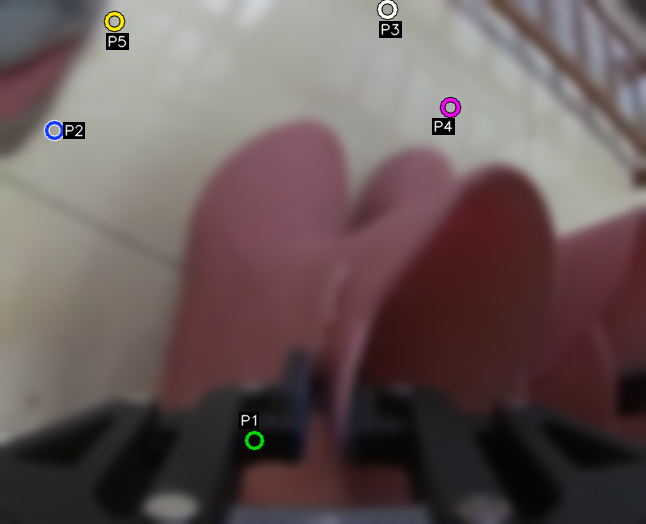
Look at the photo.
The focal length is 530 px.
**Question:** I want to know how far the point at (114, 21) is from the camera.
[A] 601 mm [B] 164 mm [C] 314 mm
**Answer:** C

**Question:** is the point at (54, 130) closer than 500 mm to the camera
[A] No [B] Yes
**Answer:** B

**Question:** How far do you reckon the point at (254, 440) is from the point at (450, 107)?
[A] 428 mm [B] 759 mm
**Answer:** A

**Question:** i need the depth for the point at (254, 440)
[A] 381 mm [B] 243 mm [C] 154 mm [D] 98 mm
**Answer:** D

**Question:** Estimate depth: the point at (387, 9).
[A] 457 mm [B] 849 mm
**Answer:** A

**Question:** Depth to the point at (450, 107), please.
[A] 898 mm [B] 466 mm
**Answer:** B

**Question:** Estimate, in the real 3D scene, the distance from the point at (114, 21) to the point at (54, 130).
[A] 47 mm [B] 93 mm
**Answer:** B

